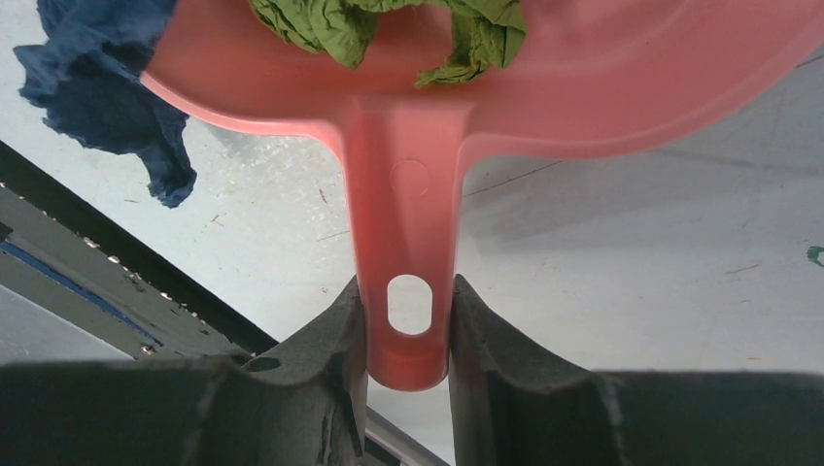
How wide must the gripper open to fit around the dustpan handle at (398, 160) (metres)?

0.025 m.

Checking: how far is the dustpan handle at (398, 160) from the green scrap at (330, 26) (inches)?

1.2 in.

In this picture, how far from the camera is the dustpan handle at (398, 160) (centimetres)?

9.4 cm.

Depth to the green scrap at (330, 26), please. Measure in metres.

0.084 m.

